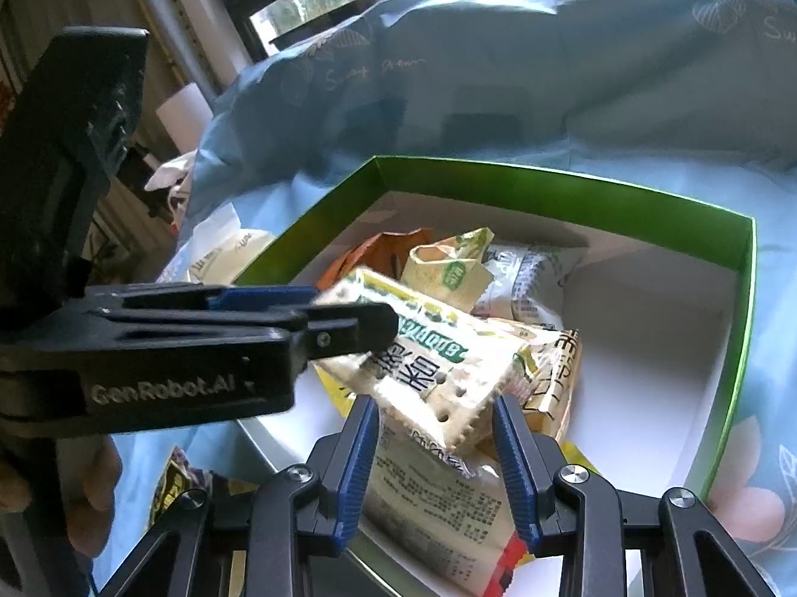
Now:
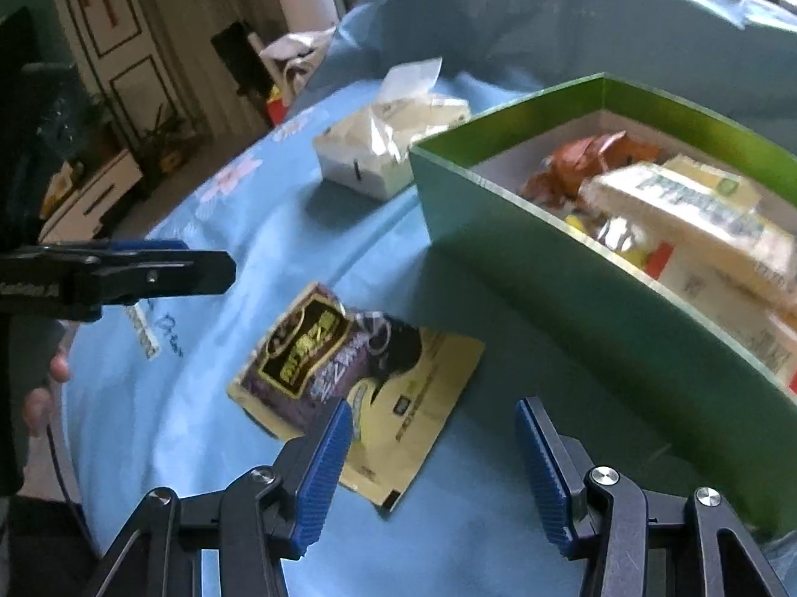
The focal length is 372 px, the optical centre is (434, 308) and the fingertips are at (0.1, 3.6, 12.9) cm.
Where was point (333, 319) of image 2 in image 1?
[181, 479]
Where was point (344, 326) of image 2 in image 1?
[188, 484]
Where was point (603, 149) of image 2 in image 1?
[356, 261]
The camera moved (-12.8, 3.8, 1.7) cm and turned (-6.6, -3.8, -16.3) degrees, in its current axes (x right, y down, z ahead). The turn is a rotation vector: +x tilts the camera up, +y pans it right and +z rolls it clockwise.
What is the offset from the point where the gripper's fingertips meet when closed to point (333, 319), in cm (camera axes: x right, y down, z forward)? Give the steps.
Match in image 1: (181, 479)
Lens distortion: too large to triangulate
Depth by eye: about 19.4 cm
Right of the camera = (x - centre x) * depth / focal length = (333 - 434) * 19.4 / 372 = -5.3 cm
Down from the camera = (y - centre y) * depth / focal length = (319 - 308) * 19.4 / 372 = 0.6 cm
Offset = (right, down, depth) - fingertips = (-5.3, 0.6, 19.4) - (0.1, 3.6, 12.9) = (-5.4, -3.0, 6.5) cm
Between the fingers? no
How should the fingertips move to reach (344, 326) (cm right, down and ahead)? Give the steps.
Match in image 1: (188, 484)
Lens distortion: too large to triangulate
Depth by eye: about 19.0 cm
Right of the camera = (x - centre x) * depth / focal length = (344 - 434) * 19.0 / 372 = -4.6 cm
Down from the camera = (y - centre y) * depth / focal length = (326 - 308) * 19.0 / 372 = 0.9 cm
Offset = (right, down, depth) - fingertips = (-4.6, 0.9, 19.0) - (0.1, 3.6, 12.9) = (-4.7, -2.7, 6.1) cm
Between the fingers? no
